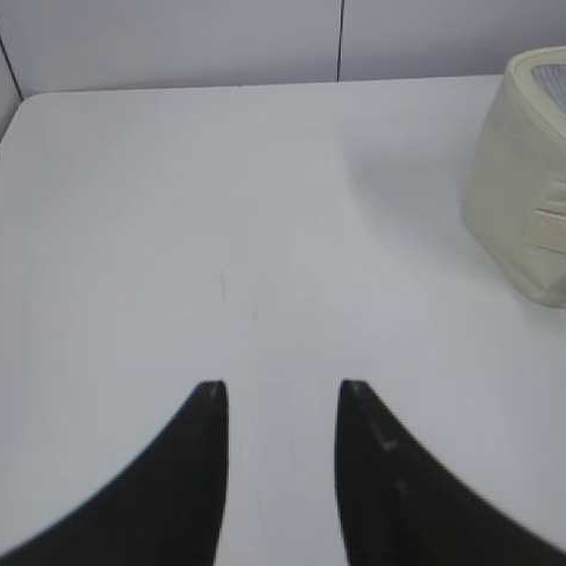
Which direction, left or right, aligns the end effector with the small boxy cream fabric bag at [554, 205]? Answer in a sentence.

It's right for the small boxy cream fabric bag.

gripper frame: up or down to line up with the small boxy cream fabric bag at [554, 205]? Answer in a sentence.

It's down.

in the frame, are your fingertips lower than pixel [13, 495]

No.

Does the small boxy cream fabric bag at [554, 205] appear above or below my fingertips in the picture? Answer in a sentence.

The small boxy cream fabric bag at [554, 205] appears above the fingertips in the picture.

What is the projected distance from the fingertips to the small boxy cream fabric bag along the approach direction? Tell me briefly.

About 27.8 cm along the axis.

